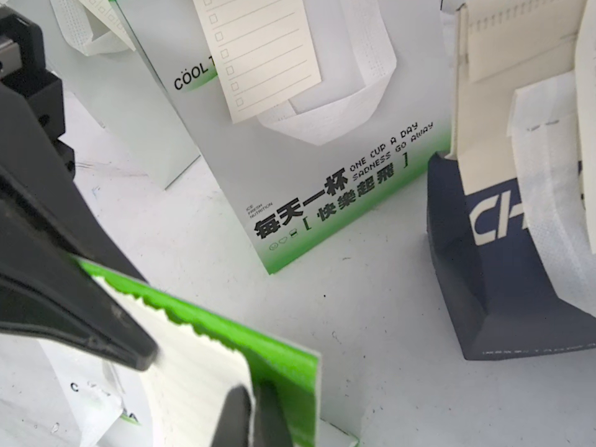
| side shift to align with the receipt @ (185, 380) | Left by 17 mm |
| TCP to the receipt @ (185, 380) along tool axis | 11 mm |
